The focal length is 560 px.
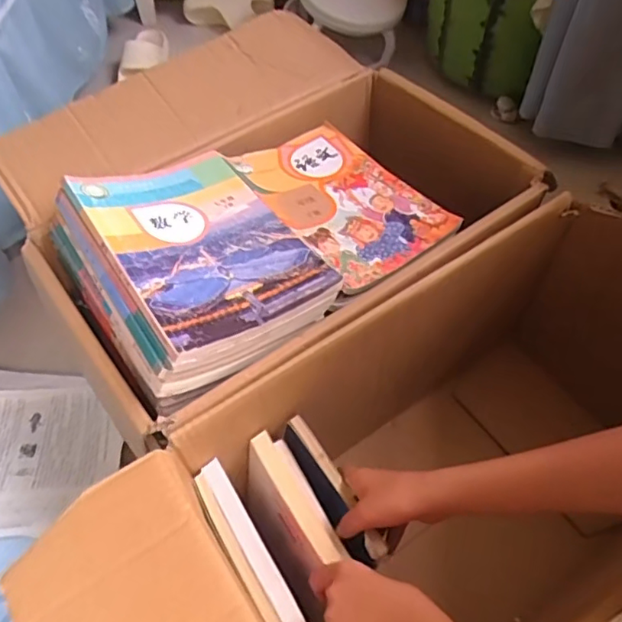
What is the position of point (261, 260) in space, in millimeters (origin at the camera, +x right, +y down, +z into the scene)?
(-51, -52, 581)

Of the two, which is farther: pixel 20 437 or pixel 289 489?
pixel 20 437

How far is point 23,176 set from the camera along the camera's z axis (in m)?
0.67

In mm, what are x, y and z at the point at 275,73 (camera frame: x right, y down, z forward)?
(-50, -332, 789)

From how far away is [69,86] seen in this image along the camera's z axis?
3.787 ft

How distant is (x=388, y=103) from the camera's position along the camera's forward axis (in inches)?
32.39

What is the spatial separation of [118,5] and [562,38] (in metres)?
1.04

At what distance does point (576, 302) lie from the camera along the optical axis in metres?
0.71

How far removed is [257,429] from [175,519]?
15.5 cm

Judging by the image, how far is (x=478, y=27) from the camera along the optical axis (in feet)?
3.60

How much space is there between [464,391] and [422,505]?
0.38 metres

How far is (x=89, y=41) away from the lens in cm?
124.9

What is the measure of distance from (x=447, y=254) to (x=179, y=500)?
36.2 centimetres

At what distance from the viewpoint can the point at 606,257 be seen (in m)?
0.65

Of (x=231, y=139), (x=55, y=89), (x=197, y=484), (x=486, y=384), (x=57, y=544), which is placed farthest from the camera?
(x=55, y=89)

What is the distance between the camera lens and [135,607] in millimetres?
401

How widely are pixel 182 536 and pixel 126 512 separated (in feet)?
0.16

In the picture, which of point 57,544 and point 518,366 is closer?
point 57,544

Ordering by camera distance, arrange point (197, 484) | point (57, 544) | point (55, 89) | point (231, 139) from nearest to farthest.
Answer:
point (57, 544)
point (197, 484)
point (231, 139)
point (55, 89)

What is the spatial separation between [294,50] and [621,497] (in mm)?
690

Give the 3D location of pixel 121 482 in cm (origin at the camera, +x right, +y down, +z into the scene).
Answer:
(-15.1, 13.7, 45.1)

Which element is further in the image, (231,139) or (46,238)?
(231,139)

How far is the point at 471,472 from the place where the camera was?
1.479 ft
